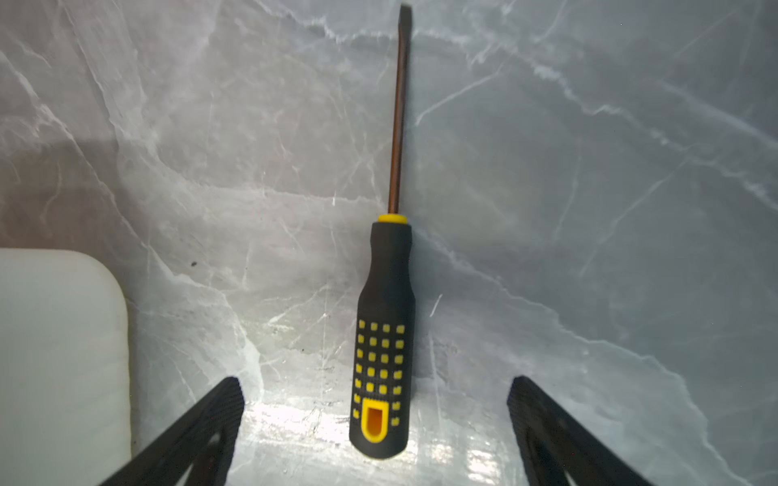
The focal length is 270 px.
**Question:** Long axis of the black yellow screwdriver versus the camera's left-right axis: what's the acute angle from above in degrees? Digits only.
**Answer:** 87

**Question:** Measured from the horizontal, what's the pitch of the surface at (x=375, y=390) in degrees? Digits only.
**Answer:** 5

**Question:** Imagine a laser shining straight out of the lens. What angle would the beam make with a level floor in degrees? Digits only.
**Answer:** 80

